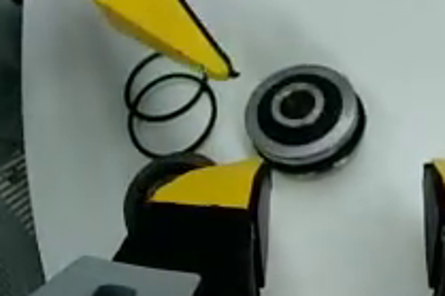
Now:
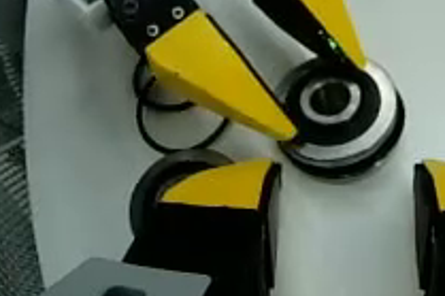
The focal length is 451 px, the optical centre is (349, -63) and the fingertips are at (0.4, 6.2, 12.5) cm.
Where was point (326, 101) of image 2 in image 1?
[293, 106]
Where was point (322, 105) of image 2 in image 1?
[290, 110]
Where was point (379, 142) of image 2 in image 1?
[340, 142]
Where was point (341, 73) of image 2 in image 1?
[309, 81]
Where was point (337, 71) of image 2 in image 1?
[306, 79]
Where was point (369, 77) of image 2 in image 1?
[333, 85]
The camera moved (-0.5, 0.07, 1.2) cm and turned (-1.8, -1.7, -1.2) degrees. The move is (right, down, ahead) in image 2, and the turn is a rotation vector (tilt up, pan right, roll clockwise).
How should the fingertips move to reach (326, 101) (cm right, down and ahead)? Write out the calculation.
Match in image 1: (293, 106)
Lens distortion: too large to triangulate
Estimated depth ≈ 13.4 cm
Right of the camera ≈ -0.7 cm
Down from the camera ≈ 5.1 cm
Offset = (right, down, depth) - fingertips = (-0.7, 5.1, 13.4) - (0.4, 6.2, 12.5) = (-1.1, -1.1, 0.9) cm
Would closing now pinch that exact spot? maybe
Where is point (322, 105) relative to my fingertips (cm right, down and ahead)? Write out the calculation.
Match in image 1: (290, 110)
Lens distortion: too large to triangulate
Estimated depth ≈ 13.3 cm
Right of the camera ≈ -0.8 cm
Down from the camera ≈ 5.2 cm
Offset = (right, down, depth) - fingertips = (-0.8, 5.2, 13.3) - (0.4, 6.2, 12.5) = (-1.2, -1.0, 0.8) cm
Would closing now pinch that exact spot? maybe
